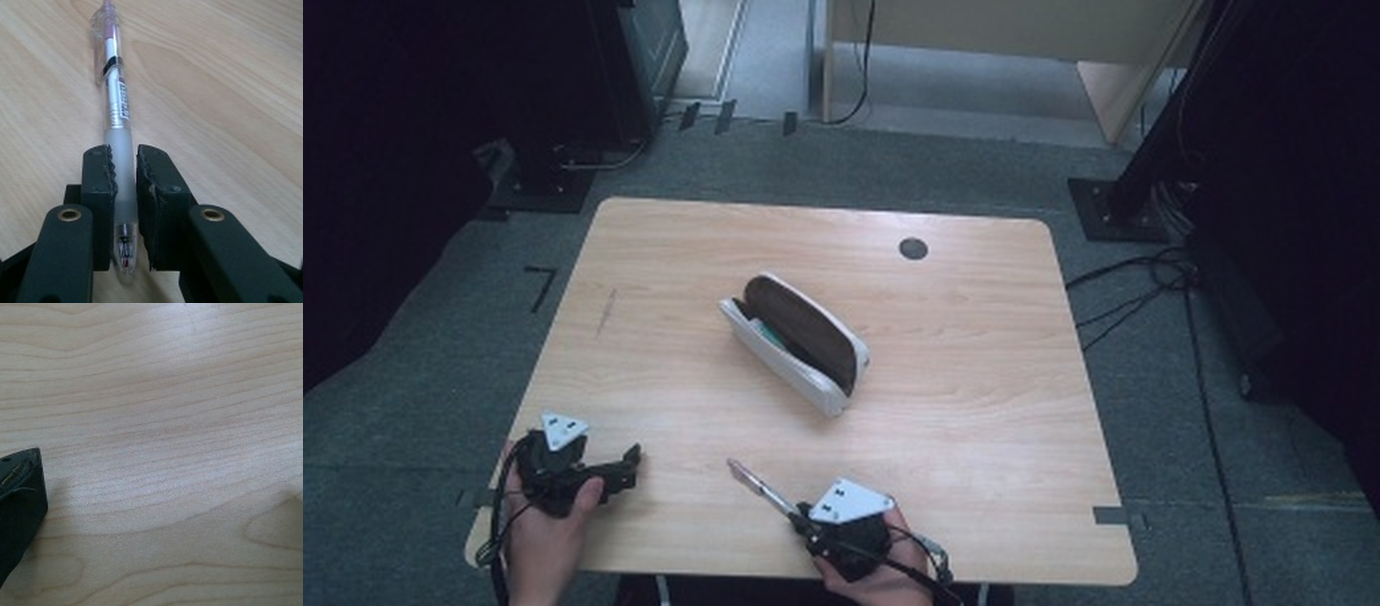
What's the camera depth reading for the point at <188, 126>?
a) 13 centimeters
b) 7 centimeters
c) 4 centimeters
a
Measure how far the point at <242, 20> and the point at <148, 237> are from each other.
a) 23 centimeters
b) 14 centimeters
b
Now determine: the point at <148, 237> or the point at <19, 8>, which is farther from the camera?
a) the point at <19, 8>
b) the point at <148, 237>
a
For the point at <131, 19> and the point at <164, 126>, which is farther from the camera?
a) the point at <131, 19>
b) the point at <164, 126>
a
